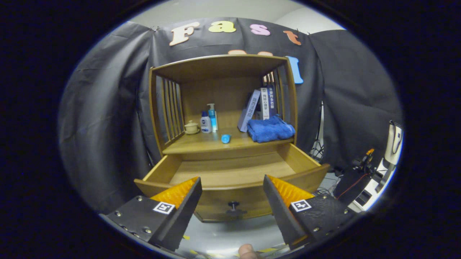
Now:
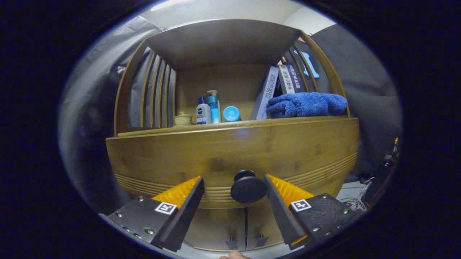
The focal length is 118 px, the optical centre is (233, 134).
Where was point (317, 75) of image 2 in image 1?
[300, 81]
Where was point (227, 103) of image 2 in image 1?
[222, 112]
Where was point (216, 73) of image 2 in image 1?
[213, 86]
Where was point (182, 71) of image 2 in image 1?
[184, 84]
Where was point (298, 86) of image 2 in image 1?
[272, 106]
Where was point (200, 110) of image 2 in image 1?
[203, 121]
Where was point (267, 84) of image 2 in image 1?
[250, 105]
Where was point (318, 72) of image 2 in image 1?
[303, 78]
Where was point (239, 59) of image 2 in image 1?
[231, 75]
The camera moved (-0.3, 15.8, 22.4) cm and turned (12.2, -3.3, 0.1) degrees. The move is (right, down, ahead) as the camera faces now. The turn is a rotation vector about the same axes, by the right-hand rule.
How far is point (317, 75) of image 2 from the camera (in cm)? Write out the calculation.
In image 1: (300, 81)
Lens distortion: too large to triangulate
Depth ≈ 58.8 cm
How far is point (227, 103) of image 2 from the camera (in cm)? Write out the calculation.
In image 1: (222, 112)
Lens distortion: too large to triangulate
Depth ≈ 51.7 cm
